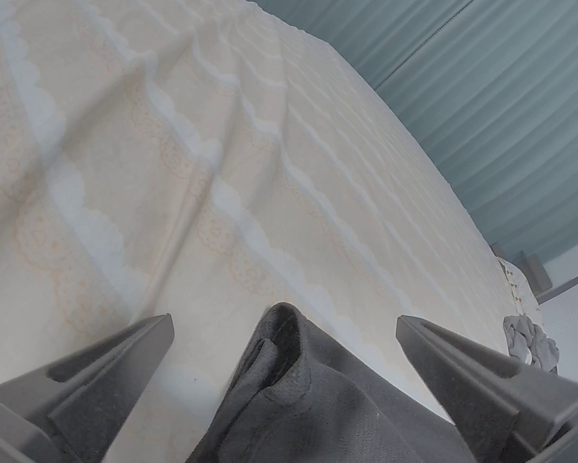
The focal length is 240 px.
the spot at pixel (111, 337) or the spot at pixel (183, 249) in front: the spot at pixel (111, 337)
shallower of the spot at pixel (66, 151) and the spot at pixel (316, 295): the spot at pixel (66, 151)
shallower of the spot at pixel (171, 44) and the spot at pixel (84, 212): the spot at pixel (84, 212)
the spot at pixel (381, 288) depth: 193 mm
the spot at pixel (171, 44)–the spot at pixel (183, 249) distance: 170 mm
